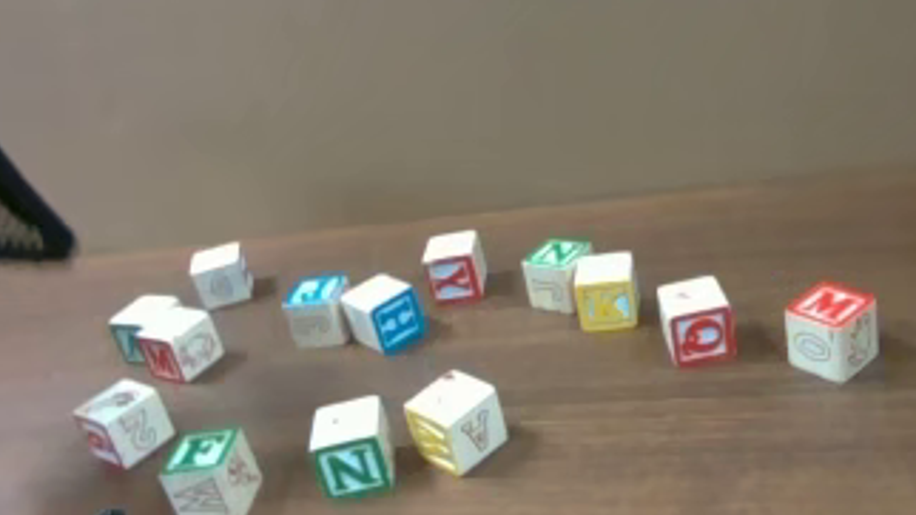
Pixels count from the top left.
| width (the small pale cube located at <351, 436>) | 3 centimetres |
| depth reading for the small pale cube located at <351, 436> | 39 centimetres |
